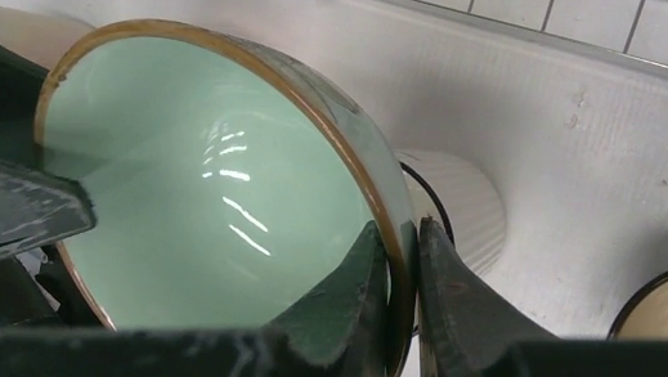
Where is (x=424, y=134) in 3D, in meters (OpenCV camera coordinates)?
(0.055, -0.033, 0.330)

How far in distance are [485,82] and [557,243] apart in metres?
0.10

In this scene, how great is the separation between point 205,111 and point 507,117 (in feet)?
0.62

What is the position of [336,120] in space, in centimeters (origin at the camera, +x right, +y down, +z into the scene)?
(0.1, -1.5, 12.4)

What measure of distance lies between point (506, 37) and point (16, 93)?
0.23 metres

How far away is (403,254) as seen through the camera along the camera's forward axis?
118 millimetres

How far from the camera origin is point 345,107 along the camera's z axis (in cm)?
13.4

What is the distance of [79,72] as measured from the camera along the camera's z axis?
15.1 centimetres

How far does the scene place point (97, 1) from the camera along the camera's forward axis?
0.48 metres

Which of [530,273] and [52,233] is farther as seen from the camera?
[530,273]

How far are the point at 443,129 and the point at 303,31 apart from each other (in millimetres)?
120

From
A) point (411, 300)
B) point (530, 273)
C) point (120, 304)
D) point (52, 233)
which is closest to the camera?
point (411, 300)

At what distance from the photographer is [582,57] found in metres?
0.28

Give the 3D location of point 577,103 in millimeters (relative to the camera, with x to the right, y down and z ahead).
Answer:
(130, -45, 281)

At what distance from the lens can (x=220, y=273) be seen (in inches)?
7.51

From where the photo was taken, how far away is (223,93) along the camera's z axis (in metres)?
0.17

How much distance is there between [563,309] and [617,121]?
10.5cm

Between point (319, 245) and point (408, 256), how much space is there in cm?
6.2

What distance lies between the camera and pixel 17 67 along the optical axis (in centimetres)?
19.8

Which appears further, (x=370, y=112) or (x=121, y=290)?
(x=370, y=112)

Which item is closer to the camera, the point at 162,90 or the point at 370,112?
the point at 162,90

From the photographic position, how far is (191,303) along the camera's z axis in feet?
0.62

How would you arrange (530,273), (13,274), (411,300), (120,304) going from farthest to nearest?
(13,274), (530,273), (120,304), (411,300)
